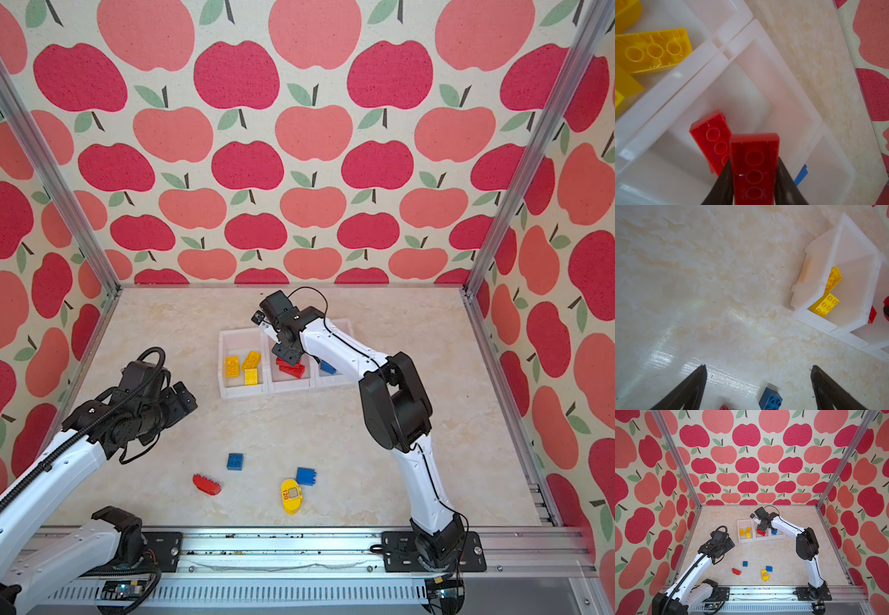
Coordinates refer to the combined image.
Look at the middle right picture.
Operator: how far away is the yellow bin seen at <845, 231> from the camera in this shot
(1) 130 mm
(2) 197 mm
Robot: (2)
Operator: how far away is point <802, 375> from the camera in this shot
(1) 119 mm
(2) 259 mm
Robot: (2)
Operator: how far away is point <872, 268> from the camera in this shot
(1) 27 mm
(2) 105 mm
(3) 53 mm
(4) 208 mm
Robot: (4)
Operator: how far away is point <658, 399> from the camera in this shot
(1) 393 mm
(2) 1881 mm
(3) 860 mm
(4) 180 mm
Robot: (4)
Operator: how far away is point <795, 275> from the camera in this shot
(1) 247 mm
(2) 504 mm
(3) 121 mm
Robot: (1)
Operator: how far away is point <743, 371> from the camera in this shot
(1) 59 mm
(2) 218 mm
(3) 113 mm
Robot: (2)
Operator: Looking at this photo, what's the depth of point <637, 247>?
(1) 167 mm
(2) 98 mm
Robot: (1)
